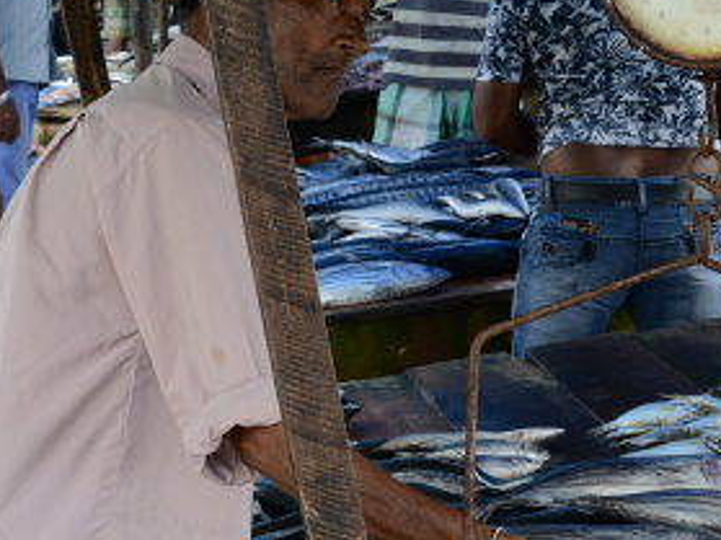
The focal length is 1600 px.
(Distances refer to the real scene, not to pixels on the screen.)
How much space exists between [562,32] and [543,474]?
4.71 feet

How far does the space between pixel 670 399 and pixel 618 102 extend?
0.88 metres

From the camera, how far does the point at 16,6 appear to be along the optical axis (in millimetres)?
6723

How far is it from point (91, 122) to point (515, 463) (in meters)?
1.85

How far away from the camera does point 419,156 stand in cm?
679

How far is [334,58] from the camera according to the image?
2.08 meters

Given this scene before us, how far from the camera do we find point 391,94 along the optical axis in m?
7.26

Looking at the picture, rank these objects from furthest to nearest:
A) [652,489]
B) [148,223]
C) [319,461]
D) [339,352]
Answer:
[339,352] → [652,489] → [148,223] → [319,461]

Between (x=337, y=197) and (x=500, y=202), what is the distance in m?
0.67

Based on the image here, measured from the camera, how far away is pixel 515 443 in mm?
3688

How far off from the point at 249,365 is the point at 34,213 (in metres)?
0.39

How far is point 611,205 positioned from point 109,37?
9174 mm

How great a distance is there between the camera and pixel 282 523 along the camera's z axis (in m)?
3.66

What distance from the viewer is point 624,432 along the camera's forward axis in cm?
374

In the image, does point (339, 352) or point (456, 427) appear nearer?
point (456, 427)

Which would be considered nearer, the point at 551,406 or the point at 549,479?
the point at 549,479

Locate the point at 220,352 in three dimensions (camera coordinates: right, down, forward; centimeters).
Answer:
(-16, 9, 182)

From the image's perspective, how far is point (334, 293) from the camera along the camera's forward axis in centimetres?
527

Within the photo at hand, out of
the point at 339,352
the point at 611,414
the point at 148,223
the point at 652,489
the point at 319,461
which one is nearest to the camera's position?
the point at 319,461

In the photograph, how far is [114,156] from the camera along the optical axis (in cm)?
192

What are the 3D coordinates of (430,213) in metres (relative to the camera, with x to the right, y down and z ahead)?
(0.26, -0.21, 5.99)

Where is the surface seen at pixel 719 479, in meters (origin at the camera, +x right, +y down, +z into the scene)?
(0.75, 0.44, 3.34)

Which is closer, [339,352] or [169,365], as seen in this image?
[169,365]
